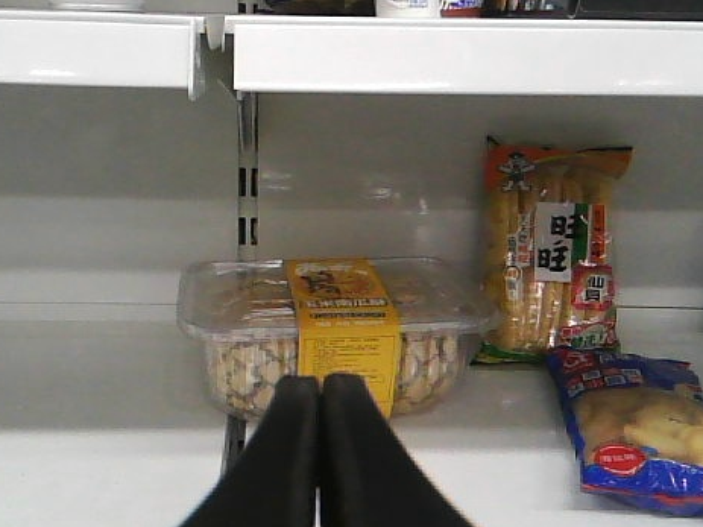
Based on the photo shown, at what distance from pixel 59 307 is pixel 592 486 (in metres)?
0.515

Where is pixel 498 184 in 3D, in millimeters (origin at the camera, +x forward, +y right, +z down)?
(673, 131, -71)

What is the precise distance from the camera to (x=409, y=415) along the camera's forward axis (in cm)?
58.4

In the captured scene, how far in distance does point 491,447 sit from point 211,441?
0.201m

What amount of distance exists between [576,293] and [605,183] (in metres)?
0.102

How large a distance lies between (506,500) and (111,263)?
433mm

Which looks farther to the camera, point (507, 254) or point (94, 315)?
point (94, 315)

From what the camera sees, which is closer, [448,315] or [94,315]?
[448,315]

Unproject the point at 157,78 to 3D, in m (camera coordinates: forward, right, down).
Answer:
(0.326, -0.086, -0.082)

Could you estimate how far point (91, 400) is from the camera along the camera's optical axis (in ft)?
1.945

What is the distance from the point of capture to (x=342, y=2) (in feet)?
1.826

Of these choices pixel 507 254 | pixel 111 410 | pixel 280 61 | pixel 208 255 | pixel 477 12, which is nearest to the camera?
pixel 280 61

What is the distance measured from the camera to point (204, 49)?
33.9 centimetres

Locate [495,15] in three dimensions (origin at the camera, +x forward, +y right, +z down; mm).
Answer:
(471, 90, -155)

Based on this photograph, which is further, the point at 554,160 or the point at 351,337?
the point at 554,160

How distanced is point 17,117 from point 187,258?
0.200m

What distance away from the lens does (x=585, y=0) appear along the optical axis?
348 mm

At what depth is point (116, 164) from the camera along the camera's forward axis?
2.260 ft

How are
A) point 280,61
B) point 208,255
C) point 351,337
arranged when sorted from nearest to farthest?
point 280,61, point 351,337, point 208,255

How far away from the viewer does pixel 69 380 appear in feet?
2.047

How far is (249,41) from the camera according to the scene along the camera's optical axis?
308 mm

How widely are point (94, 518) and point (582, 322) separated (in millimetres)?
428

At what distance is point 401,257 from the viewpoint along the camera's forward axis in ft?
2.213
